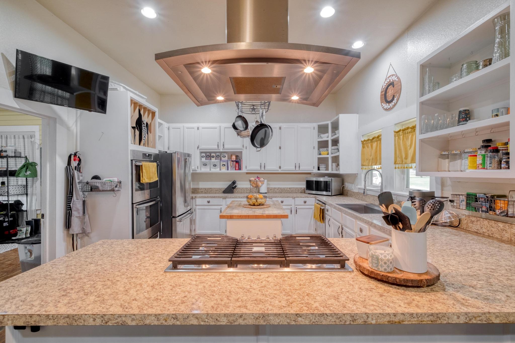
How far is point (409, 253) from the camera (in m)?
0.94
